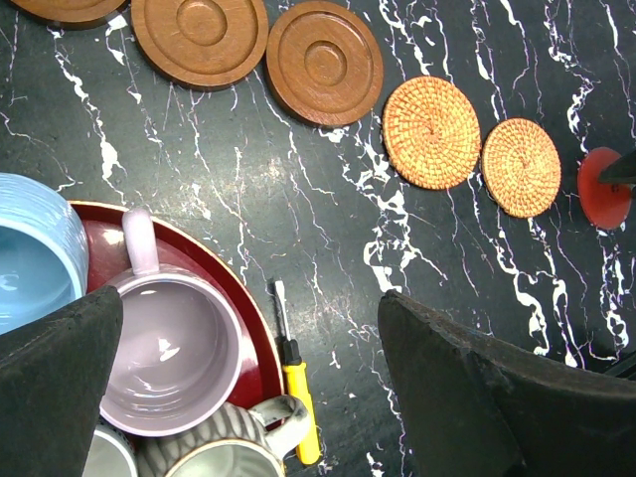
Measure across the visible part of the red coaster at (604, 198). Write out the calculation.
True size ≈ 8.8 cm
Opposite edges: (592, 150), (615, 227)
Size in the image = sqrt((615 - 592)^2 + (227 - 150)^2) = 80 px
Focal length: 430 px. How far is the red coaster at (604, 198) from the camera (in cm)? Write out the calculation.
Depth = focal length * true size / size in the image = 430 * 8.8 / 80 = 47.3 cm
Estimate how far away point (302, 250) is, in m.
0.36
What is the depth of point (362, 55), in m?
0.38
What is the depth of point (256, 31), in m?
0.35
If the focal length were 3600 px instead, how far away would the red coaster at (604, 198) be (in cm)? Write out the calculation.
Depth = focal length * true size / size in the image = 3600 * 8.8 / 80 = 396.0 cm
